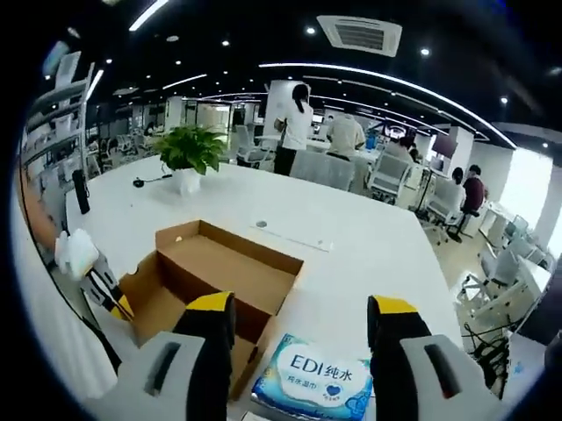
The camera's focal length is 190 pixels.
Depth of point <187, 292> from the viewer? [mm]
321
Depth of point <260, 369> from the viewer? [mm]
231
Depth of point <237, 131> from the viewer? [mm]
2591
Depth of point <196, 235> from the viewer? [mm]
443
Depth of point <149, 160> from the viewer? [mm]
1306
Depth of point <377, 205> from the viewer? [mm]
969
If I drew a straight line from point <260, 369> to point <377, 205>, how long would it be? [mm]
955
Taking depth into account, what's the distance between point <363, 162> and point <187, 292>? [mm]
2813
